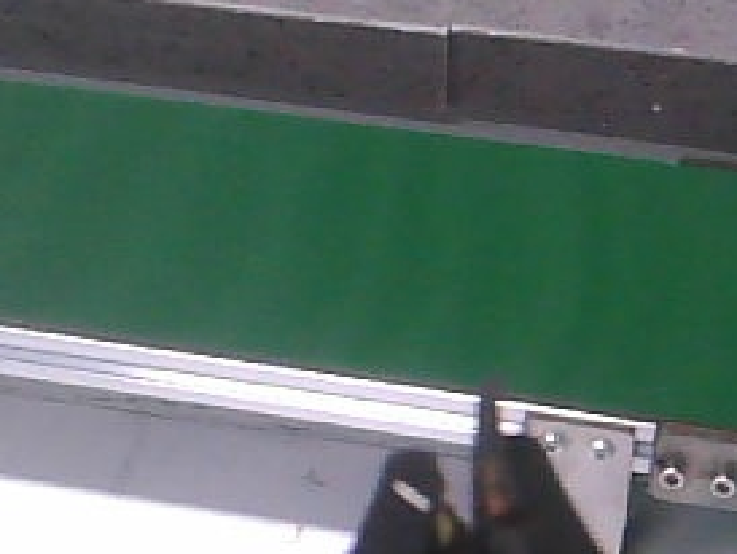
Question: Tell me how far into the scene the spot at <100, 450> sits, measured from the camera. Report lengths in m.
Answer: 0.48 m

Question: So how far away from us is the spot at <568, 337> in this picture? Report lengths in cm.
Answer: 42 cm

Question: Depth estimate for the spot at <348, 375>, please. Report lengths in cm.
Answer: 41 cm

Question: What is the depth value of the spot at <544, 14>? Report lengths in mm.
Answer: 558 mm

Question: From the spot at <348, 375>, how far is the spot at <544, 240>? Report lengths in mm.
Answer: 97 mm

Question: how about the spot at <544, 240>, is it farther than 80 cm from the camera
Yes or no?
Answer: no

